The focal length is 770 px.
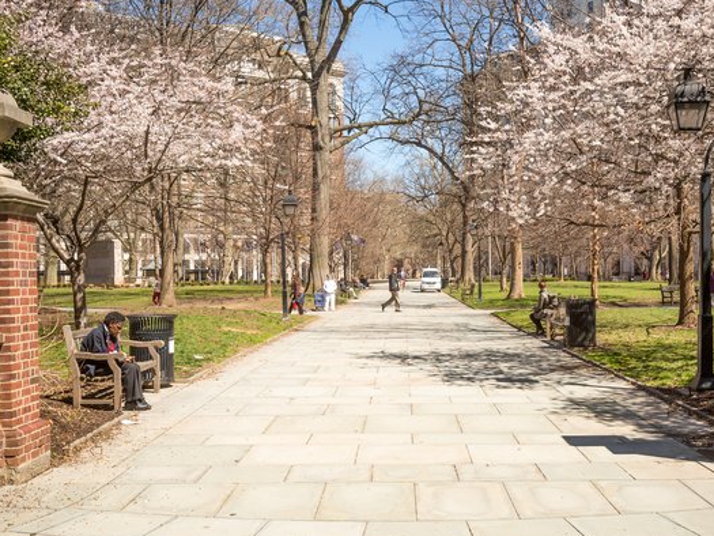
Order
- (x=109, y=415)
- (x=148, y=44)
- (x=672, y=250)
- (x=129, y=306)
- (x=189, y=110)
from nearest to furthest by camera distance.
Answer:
(x=109, y=415), (x=189, y=110), (x=148, y=44), (x=129, y=306), (x=672, y=250)

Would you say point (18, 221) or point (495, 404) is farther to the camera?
point (495, 404)

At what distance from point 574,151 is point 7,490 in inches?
561

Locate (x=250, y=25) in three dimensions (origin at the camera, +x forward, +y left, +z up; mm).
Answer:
(32625, 4394, 10130)

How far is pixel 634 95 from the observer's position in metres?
13.9

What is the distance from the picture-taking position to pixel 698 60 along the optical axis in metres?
12.5

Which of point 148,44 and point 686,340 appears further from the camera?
point 148,44

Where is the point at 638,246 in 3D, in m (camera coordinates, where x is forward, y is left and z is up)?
(51.41, -19.25, 1.45)

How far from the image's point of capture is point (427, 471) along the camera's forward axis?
6772mm

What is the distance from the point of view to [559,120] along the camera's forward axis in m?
18.4

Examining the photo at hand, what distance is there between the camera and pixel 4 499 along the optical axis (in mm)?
6132

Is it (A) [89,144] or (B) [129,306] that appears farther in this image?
(B) [129,306]

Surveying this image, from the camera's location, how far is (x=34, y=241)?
7.06 metres

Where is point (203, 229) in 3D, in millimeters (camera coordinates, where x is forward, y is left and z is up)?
(62360, 12191, 3080)

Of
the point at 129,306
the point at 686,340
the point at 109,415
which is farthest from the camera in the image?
the point at 129,306

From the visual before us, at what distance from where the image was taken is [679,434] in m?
8.04

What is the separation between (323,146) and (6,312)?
26539mm

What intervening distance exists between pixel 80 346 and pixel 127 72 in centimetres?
1282

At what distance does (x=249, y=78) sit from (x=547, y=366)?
2299 centimetres

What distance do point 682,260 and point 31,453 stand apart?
57.2 feet

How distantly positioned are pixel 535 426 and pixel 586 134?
9.35 metres

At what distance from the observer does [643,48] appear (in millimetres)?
13629

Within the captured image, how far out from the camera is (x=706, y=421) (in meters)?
8.68
